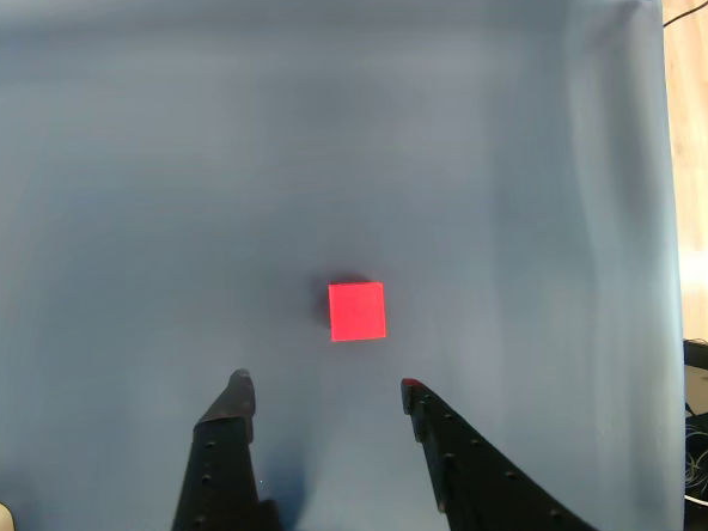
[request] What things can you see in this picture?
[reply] Red cube, black gripper fingers, grey-blue surface, wood-look floor, some cables
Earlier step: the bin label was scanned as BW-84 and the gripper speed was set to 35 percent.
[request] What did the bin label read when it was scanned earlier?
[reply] The bin label was scanned as BW-84.
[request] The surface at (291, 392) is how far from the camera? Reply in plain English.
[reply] 17.6 cm.
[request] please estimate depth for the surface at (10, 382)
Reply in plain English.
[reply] That's 15.3 cm.
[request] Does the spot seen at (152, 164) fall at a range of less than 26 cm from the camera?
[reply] yes
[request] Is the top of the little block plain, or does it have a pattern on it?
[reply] Plain, no pattern
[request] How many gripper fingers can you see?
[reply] Two
